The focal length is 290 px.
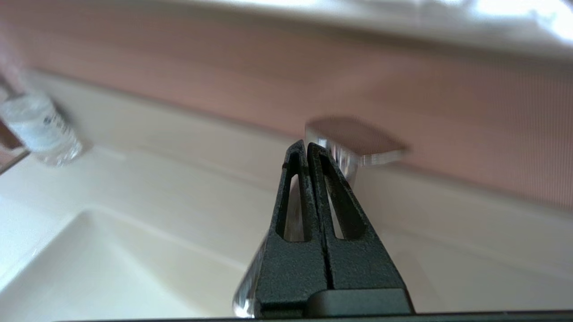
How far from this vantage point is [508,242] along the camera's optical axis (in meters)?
0.27

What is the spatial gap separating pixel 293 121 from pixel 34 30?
407 millimetres

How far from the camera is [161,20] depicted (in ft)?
0.97

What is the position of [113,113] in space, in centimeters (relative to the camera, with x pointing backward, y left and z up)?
(-43.2, 26.5, 7.5)

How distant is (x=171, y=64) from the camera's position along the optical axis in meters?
0.33

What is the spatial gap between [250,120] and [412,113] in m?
0.18

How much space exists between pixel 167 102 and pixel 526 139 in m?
0.39

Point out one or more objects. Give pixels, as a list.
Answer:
- faucet handle (353,140)

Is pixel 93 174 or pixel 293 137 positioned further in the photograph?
pixel 93 174

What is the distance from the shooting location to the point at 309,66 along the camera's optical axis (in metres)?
0.26

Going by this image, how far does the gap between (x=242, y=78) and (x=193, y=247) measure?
19.6cm

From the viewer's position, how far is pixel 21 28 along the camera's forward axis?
0.42m

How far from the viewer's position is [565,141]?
0.21 m

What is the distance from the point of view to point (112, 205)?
1.215 feet

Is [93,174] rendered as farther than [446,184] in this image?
Yes

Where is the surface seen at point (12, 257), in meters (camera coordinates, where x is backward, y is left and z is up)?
(-0.378, 0.368, -0.126)

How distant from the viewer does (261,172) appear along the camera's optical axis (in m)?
0.37

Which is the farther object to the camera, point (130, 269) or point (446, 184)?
point (130, 269)
